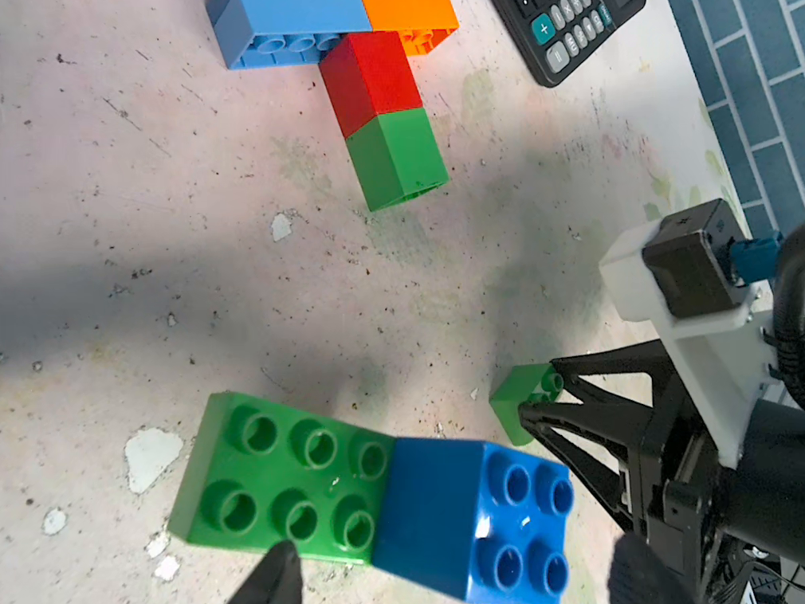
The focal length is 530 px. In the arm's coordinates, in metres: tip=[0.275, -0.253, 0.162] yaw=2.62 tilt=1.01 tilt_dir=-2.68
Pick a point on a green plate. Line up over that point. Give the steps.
Green plate: at (282, 477)
Spot straight below the gripper: (319, 512)
Offset right in the picture: about -0.010 m
Offset up in the picture: about 0.007 m
Picture right, in the arm's axes = (cos(yaw), sin(yaw)) = (cos(2.62), sin(2.62)) = (-0.867, 0.498)
Picture up, in the arm's axes = (-sin(yaw), cos(yaw)) = (-0.498, -0.867)
Move = offset right * picture right + offset up * picture up = -0.010 * (-0.867, 0.498) + 0.007 * (-0.498, -0.867) = (0.005, -0.011) m
Target = tip + move = (0.275, -0.253) + (0.005, -0.011) = (0.280, -0.264) m
Length of the move = sqrt(0.005^2 + (-0.011)^2) = 0.012 m
Already lined up (within 0.02 m)? 0.012 < 0.02, so yes
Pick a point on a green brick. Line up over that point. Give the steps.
Green brick: at (394, 158)
Spot straight below the gripper: (319, 512)
Offset right in the picture: about 0.061 m
Offset up in the picture: about 0.132 m
Picture right, in the arm's axes = (cos(yaw), sin(yaw)) = (cos(2.62), sin(2.62)) = (-0.867, 0.498)
Picture up, in the arm's axes = (-sin(yaw), cos(yaw)) = (-0.498, -0.867)
Move = offset right * picture right + offset up * picture up = 0.061 * (-0.867, 0.498) + 0.132 * (-0.498, -0.867) = (-0.119, -0.084) m
Target = tip + move = (0.275, -0.253) + (-0.119, -0.084) = (0.156, -0.337) m
Length of the move = sqrt((-0.119)^2 + (-0.084)^2) = 0.146 m
Already lined up (within 0.02 m)? 0.146 >= 0.02, so no
